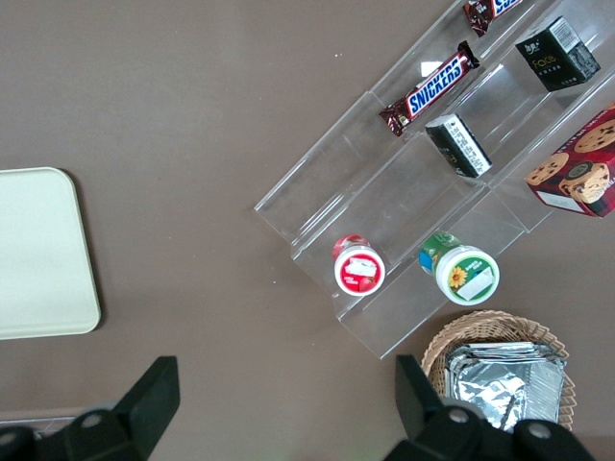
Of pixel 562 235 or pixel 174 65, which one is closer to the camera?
pixel 174 65

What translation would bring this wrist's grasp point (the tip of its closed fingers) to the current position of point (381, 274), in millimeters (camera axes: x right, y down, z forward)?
(85, -6, 251)

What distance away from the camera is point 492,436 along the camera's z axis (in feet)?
0.309

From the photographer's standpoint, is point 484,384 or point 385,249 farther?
point 484,384

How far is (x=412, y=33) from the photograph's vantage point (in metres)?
0.512

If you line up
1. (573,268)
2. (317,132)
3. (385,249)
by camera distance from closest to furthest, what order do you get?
1. (385,249)
2. (317,132)
3. (573,268)

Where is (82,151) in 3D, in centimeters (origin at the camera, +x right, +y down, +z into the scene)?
(-33.9, -11.8, 54.2)

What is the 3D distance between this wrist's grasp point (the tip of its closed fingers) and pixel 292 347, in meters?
0.473

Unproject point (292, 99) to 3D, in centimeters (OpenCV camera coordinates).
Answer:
(-2.8, -18.9, 52.9)

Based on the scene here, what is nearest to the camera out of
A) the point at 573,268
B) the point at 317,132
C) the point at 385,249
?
the point at 385,249

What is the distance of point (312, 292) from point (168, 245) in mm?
236

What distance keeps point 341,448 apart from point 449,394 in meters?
0.223

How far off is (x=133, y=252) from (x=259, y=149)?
255 millimetres

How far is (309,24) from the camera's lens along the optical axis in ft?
1.670

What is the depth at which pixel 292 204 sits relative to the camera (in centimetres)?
56.0

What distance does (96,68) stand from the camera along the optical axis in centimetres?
51.9

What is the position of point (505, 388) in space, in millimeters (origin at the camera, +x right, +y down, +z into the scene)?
(295, 240, 559)

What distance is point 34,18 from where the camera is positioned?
50.6 centimetres

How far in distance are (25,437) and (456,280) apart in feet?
1.064

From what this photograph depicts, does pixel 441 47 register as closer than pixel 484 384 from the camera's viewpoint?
Yes

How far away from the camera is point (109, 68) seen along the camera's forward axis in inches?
20.44

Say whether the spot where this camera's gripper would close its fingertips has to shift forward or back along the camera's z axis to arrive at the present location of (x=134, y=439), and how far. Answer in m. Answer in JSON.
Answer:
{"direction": "back", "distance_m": 0.050}

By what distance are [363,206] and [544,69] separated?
10.17 inches

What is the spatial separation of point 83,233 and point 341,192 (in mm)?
401

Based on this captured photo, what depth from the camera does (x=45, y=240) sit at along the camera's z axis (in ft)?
1.859

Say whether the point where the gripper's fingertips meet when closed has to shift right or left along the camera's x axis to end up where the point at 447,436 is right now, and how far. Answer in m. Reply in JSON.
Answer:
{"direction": "right", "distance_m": 0.042}

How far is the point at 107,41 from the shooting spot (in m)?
0.512
